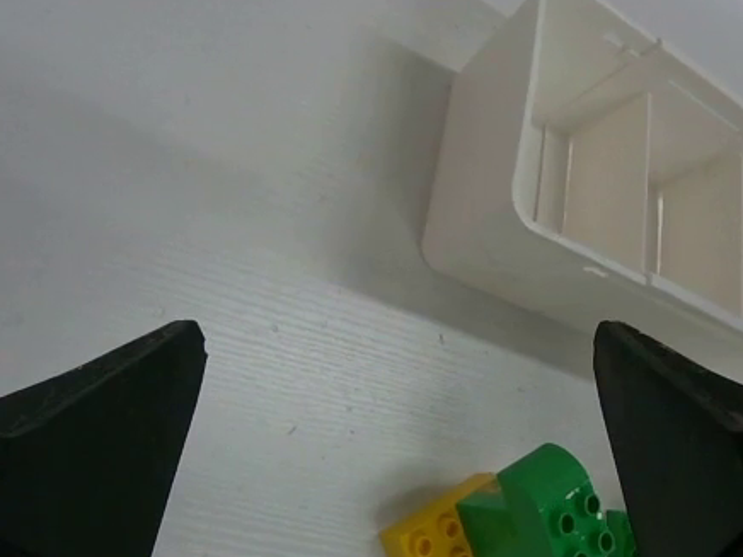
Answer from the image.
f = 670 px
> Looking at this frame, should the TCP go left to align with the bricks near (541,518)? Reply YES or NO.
NO.
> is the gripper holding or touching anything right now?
The fingers are open with nothing held between them.
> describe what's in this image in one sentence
A wrist camera view of a pale tabletop with a white divided plastic bin at the upper right, some green and yellow toy bricks at the bottom, and two dark gripper fingers at the sides.
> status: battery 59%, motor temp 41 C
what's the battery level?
59%
